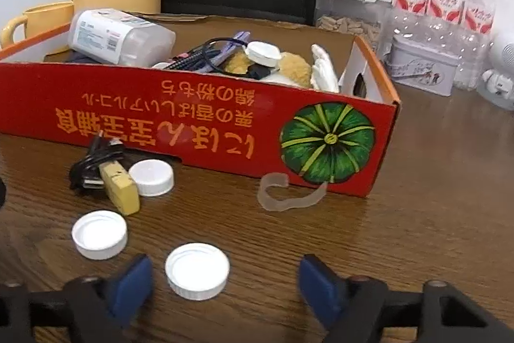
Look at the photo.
**With the gripper camera view in mind, would the green striped pumpkin @ [328, 141] be wider than 0.14 metres?
1: Yes 2: No**
2

**in this photo, which way does the orange-edged cardboard box @ [217, 122] have to slide to end up at the green striped pumpkin @ [328, 141]: right or left?
1: left 2: right**
2

